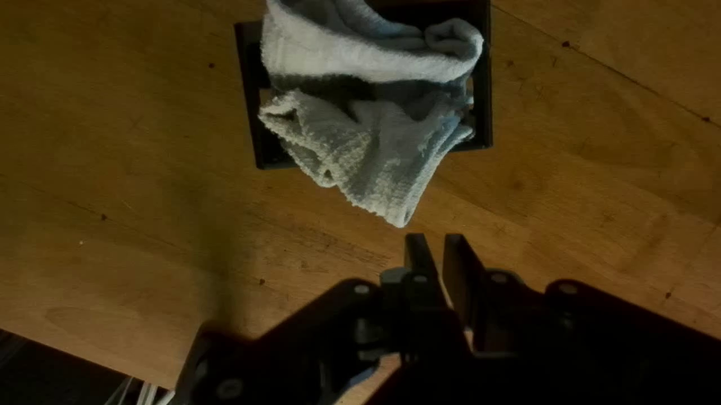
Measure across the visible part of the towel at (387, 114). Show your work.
True size ~ 11.2 cm
Edge pixels: (268, 101), (471, 124)
Size in the image = sqrt((471 - 268)**2 + (124 - 101)**2) = 204 px
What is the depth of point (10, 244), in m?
0.38
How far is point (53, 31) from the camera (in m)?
0.34
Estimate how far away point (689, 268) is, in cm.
39.8
